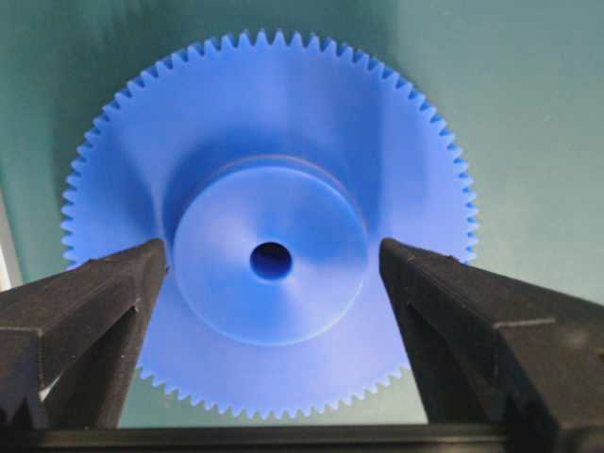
> Which of the two, the large gear at (270,221) or the point at (477,243), is further from the camera? Format: JSON
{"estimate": "point at (477,243)"}
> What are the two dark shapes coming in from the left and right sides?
The gripper's fingers
> Please tell me the depth of the point at (100,215) as seen from the camera. I need it in millimeters. Format: JSON
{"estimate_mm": 182}
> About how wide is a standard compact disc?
A standard compact disc is about 12 centimetres across.
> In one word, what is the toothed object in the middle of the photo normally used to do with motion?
Transmit
> Would the point at (440,32) be farther from the viewpoint than the point at (106,275)? Format: JSON
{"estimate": true}
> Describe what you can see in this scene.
A blue object with a round raised center and a hole through it sits on a dull greenish surface. Two dark gripper fingers reach in from the lower left and lower right, on either side of the raised center. A dark bar runs along the bottom edge of the view.
> How far does the camera sit from the point at (550,301) in millimeters? Format: JSON
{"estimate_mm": 106}
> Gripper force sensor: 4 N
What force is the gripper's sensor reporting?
The gripper's sensor is reporting a force of 4 N.
